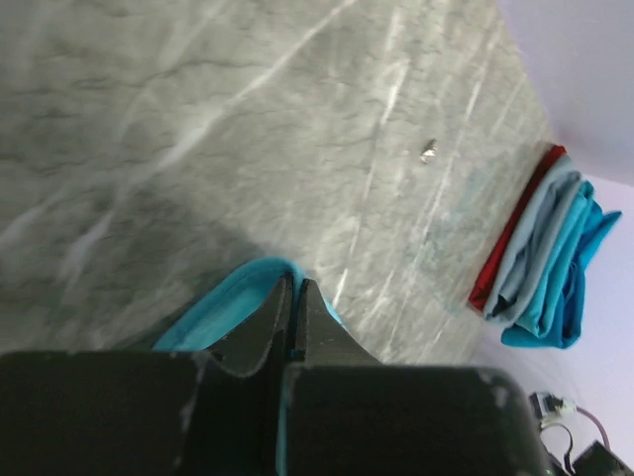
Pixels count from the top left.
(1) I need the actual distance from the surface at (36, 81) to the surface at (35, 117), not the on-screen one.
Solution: 0.007 meters
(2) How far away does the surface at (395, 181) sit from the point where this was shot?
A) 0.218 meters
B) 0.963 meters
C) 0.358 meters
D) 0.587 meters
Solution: A) 0.218 meters
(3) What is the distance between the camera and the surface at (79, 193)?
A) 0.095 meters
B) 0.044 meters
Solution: A) 0.095 meters
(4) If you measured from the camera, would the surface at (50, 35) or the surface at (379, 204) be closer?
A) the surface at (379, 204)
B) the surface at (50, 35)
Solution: B) the surface at (50, 35)
